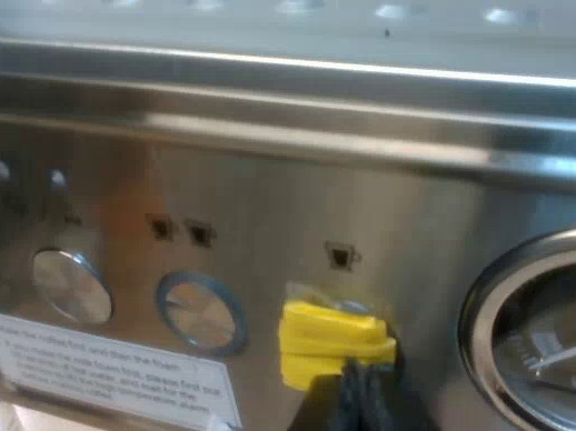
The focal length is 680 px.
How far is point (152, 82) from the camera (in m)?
0.114
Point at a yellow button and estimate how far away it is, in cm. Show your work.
Location: (327, 338)
Edges: (278, 344), (396, 338)
Apparent span = sqrt((396 - 278)^2 + (344 - 338)^2) = 118 px
Physical span ≈ 2.3 cm
Distance = focal length * physical span / apparent span = 680 * 2.3 / 118 = 13.3 cm
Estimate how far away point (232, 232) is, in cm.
12.8
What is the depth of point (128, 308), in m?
0.153
